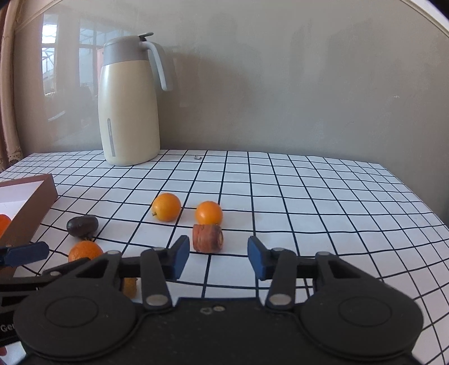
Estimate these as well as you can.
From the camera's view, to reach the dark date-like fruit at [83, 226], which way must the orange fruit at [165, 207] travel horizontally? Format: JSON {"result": "left"}
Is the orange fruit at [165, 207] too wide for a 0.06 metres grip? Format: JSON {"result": false}
